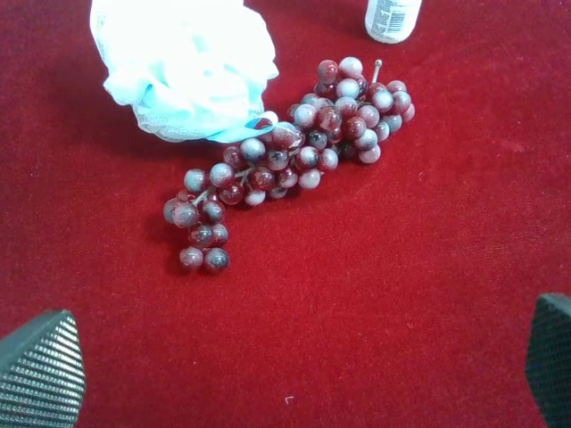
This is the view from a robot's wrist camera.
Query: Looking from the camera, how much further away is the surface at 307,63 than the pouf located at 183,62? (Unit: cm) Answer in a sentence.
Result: How much farther the surface at 307,63 is than the pouf located at 183,62 from the camera: 12.9 cm.
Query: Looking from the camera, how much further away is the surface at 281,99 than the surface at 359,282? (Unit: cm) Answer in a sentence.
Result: How much farther the surface at 281,99 is than the surface at 359,282 from the camera: 10.1 cm.
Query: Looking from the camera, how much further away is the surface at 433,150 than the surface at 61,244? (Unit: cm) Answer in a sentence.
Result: How much farther the surface at 433,150 is than the surface at 61,244 from the camera: 7.4 cm.
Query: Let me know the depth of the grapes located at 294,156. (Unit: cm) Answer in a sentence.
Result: The range from the camera to the grapes located at 294,156 is 41.4 cm.
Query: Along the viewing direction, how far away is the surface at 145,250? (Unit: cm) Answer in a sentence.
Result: The camera is separated from the surface at 145,250 by 41.0 cm.
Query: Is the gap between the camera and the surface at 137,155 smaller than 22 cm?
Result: No.
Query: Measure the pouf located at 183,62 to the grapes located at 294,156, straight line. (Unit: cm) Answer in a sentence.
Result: The straight-line distance between the pouf located at 183,62 and the grapes located at 294,156 is 10.8 cm.
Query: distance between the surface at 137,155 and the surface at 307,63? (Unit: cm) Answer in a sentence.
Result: The vector from the surface at 137,155 to the surface at 307,63 has a length of 19.2 cm.
